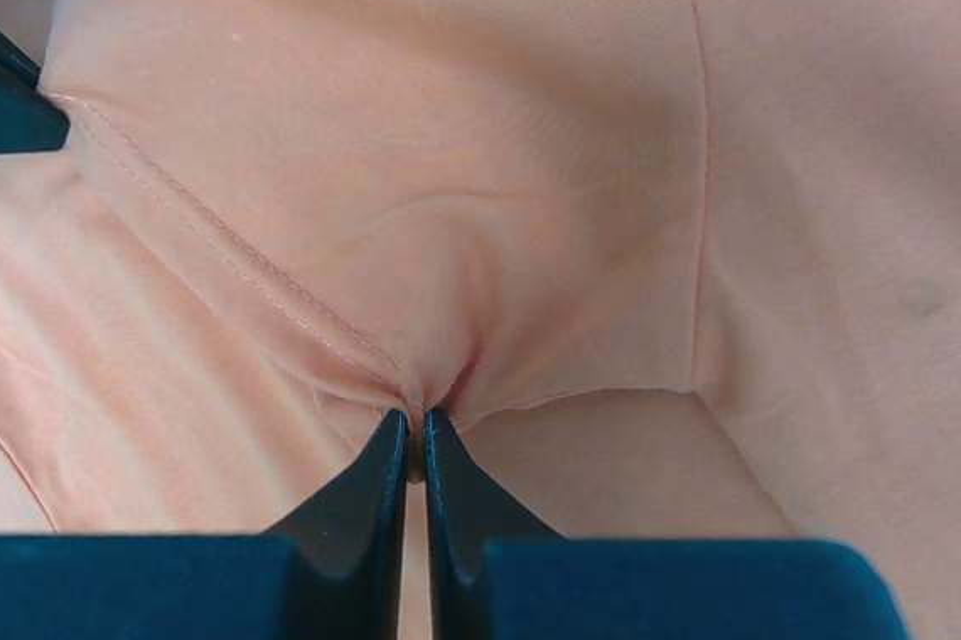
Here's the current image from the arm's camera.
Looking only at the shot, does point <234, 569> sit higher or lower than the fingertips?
lower
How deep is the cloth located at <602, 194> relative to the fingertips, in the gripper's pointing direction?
0.027 metres
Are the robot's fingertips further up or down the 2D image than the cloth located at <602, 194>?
down
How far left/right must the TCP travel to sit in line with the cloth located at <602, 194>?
right by 0.038 metres
